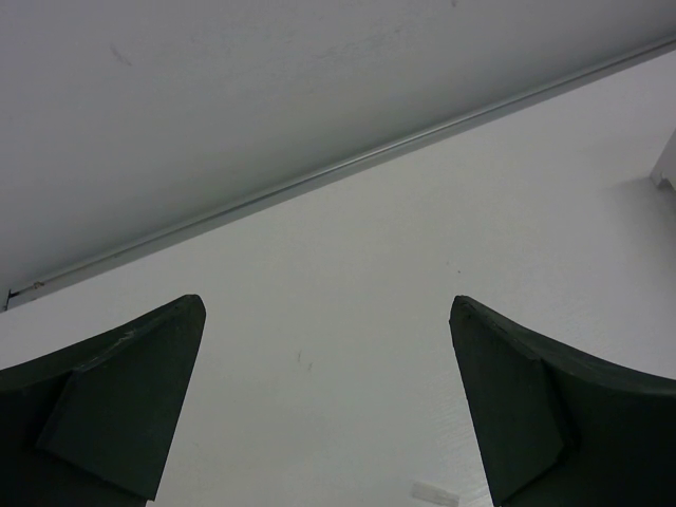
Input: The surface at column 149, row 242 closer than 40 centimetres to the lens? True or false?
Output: False.
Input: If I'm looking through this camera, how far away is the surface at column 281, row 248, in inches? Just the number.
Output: 19.4
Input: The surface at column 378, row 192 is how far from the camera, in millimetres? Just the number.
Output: 521
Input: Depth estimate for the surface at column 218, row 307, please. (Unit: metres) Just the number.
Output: 0.456
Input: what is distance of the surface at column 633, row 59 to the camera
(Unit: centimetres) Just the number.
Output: 61.6
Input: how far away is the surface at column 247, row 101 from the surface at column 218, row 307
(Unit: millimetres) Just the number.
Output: 253
